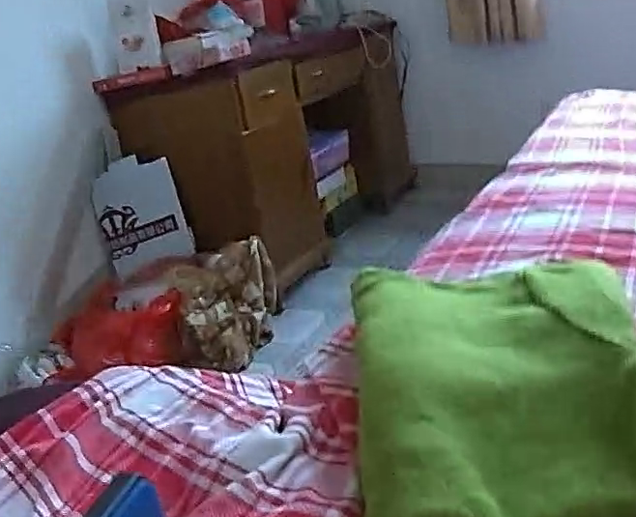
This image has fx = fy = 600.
Of the surface at (97, 117) and the surface at (360, 148), the more remote from the camera is the surface at (360, 148).
Of the surface at (215, 169) and the surface at (449, 402), the more remote from the camera is the surface at (215, 169).
Of the surface at (294, 146) and the surface at (128, 323), the more remote from the camera is the surface at (294, 146).
The depth at the surface at (274, 296) is six feet.
